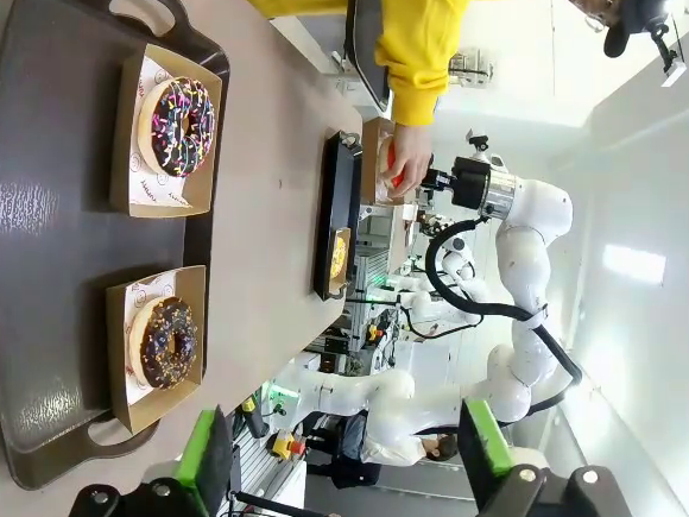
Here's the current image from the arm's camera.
(1) i need the depth for the spot at pixel (126, 414)
Answer in cm. Answer in a sentence.
Solution: The distance between the lens and the spot at pixel (126, 414) is 33.4 cm.
(2) how far away is the spot at pixel (291, 126) from the camera in this shot
Answer in cm. Answer in a sentence.
Solution: Seen from the camera, the spot at pixel (291, 126) lies at a depth of 71.5 cm.
(3) Estimate how far from the lens the spot at pixel (580, 38) is. Answer in cm. Answer in a sentence.
Solution: The z-distance from the camera to the spot at pixel (580, 38) is 395.5 cm.
(4) What distance separates the spot at pixel (245, 89) from the camera? Answer in cm. Answer in a sentence.
Solution: Along the camera's viewing axis, the spot at pixel (245, 89) is 54.4 cm out.
(5) What's farther from the viewpoint: the spot at pixel (43, 216) or the spot at pixel (677, 111)? Answer in a sentence.
Solution: Between the spot at pixel (43, 216) and the spot at pixel (677, 111), the greater distance from the camera belongs to the spot at pixel (677, 111).
(6) Quick check: how far is the spot at pixel (677, 111) from the spot at pixel (245, 89)? Answer in cm. Answer in a sentence.
Solution: In the real scene, the spot at pixel (677, 111) and the spot at pixel (245, 89) are separated by 303.3 cm, point to point.
